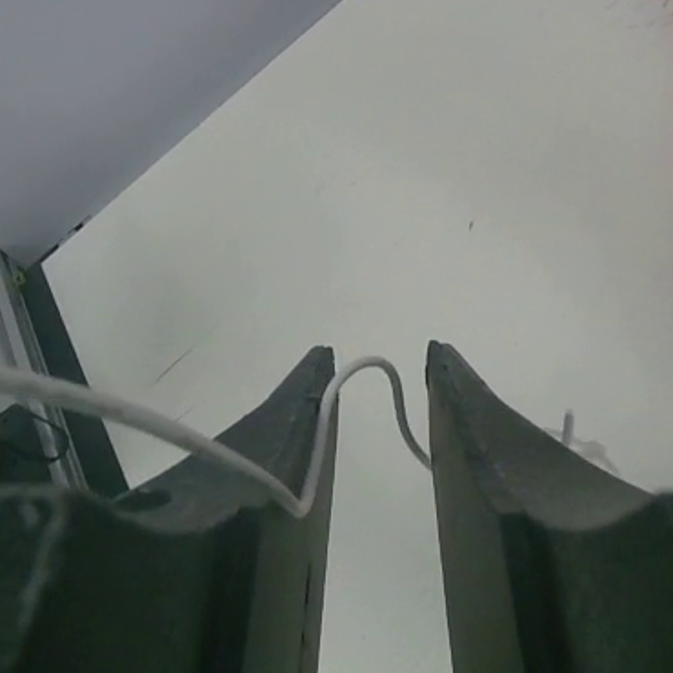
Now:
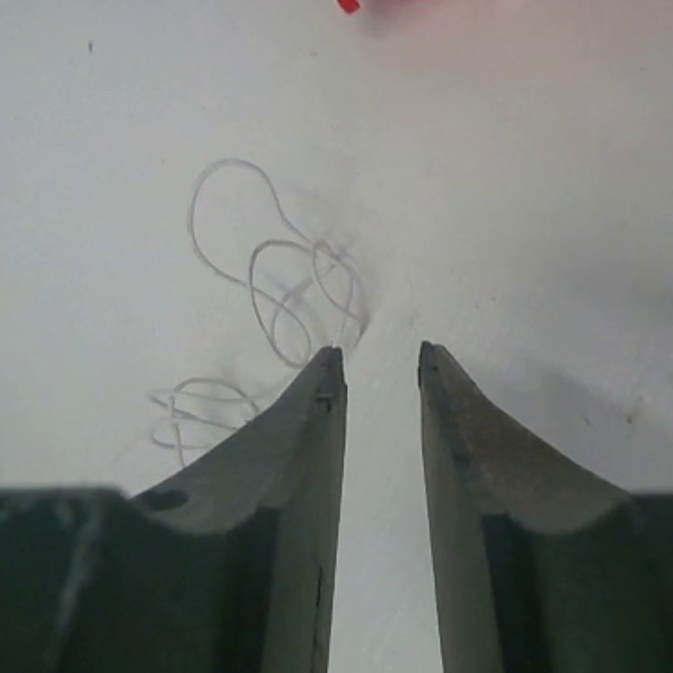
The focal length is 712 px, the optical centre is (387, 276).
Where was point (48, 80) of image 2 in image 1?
[426, 236]
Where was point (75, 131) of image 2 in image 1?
[441, 287]
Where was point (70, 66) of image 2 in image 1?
[449, 233]
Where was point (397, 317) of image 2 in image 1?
out of view
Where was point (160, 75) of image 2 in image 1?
[530, 273]
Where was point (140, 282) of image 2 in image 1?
hidden
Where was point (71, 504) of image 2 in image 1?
on the gripper
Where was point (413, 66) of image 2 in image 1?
out of view
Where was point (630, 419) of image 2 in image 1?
out of view
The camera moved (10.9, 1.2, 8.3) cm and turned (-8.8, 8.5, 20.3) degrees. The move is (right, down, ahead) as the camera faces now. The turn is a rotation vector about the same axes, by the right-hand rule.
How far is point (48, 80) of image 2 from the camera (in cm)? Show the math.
Match in image 1: (426, 236)
Lens distortion: small
Without the rotation = (426, 236) rotated by (8.8, -8.5, -20.3) degrees = (285, 134)
Shift in x = 285 − 48 = 237 px
Pixels from centre = 285 − 387 = -102 px
Depth = (focal length × move right − pixels from centre × move ahead) / shift = (712 × 10.9 − (-102) × 8.3) / 237 = (7760.8 − (-846.6)) / 237 = 8607.4 / 237 = 36.3 cm
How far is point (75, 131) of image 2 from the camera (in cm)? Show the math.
Match in image 1: (441, 287)
Lens distortion: small
Without the rotation = (441, 287) rotated by (8.8, -8.5, -20.3) degrees = (318, 178)
Shift in x = 318 − 75 = 243 px
Pixels from centre = 318 − 387 = -69 px
Depth = (focal length × move right − pixels from centre × move ahead) / shift = (712 × 10.9 − (-69) × 8.3) / 243 = (7760.8 − (-572.7)) / 243 = 8333.5 / 243 = 34.3 cm
